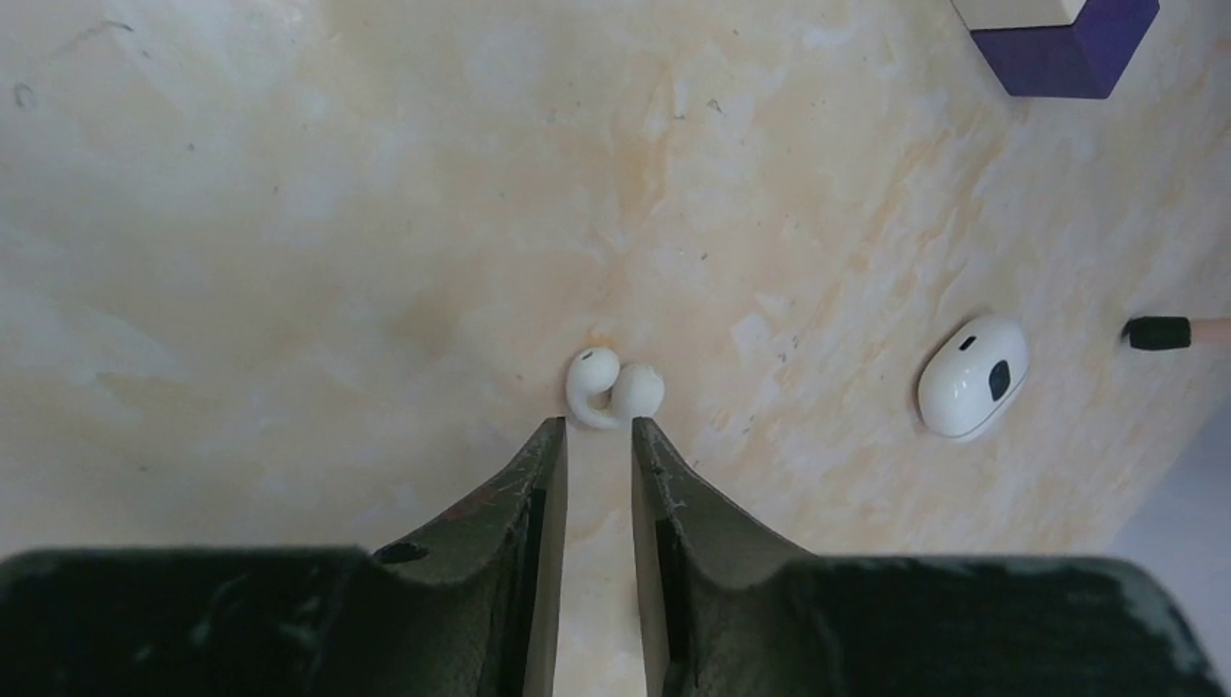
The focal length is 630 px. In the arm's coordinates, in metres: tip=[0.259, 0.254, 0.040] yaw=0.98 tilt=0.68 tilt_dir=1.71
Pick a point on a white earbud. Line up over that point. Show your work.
White earbud: pixel (595, 373)
Spot straight below the gripper: (547, 391)
Gap right in the image ≈ 0.010 m
Gap up in the image ≈ 0.007 m
Image right, in the arm's axes = (cos(yaw), sin(yaw)) = (cos(0.98), sin(0.98)) = (0.557, 0.830)
Image up, in the arm's axes = (-sin(yaw), cos(yaw)) = (-0.830, 0.557)
Move = gap right × image right + gap up × image up = 0.010 × (0.557, 0.830) + 0.007 × (-0.830, 0.557) = (0.000, 0.012) m
Target = tip + move = (0.259, 0.254) + (0.000, 0.012) = (0.259, 0.266) m
Distance to move = √(0.000² + 0.012²) = 0.012 m
Already lined up (within 0.02 m)? 0.012 < 0.02, so yes
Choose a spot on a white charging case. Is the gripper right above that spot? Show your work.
White charging case: pixel (971, 378)
Spot straight below the gripper: (547, 391)
Gap right in the image ≈ 0.171 m
Gap up in the image ≈ -0.030 m (measured in the arm's xy plane; from this camera angle, the point appears above the landing spot)
Image right, in the arm's axes = (cos(yaw), sin(yaw)) = (cos(0.98), sin(0.98)) = (0.557, 0.830)
Image up, in the arm's axes = (-sin(yaw), cos(yaw)) = (-0.830, 0.557)
Move = gap right × image right + gap up × image up = 0.171 × (0.557, 0.830) + (-0.030) × (-0.830, 0.557) = (0.120, 0.125) m
Target = tip + move = (0.259, 0.254) + (0.120, 0.125) = (0.379, 0.379) m
Distance to move = √(0.120² + 0.125²) = 0.173 m
Lined up (within 0.02 m)? 0.173 ≥ 0.02, so no
